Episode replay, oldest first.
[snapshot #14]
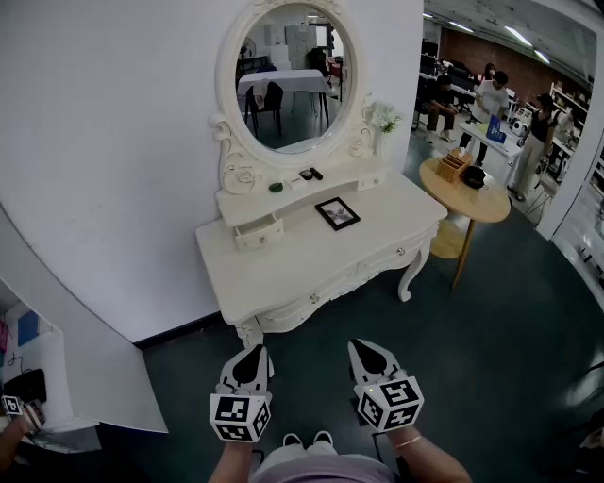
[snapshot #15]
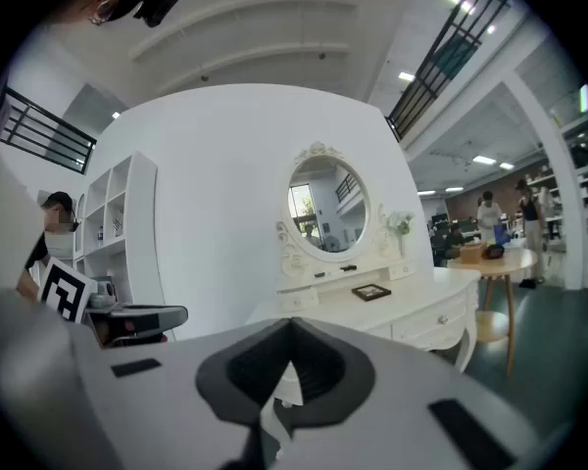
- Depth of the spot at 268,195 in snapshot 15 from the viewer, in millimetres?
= 844
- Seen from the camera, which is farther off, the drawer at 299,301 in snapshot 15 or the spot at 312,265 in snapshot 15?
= spot at 312,265 in snapshot 15
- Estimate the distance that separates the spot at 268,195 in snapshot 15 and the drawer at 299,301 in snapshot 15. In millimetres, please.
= 601
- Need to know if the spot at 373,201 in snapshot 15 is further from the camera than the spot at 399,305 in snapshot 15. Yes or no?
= yes
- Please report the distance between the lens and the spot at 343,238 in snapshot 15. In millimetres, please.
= 816
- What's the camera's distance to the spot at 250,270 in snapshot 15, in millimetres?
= 794
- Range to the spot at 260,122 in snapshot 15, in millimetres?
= 905
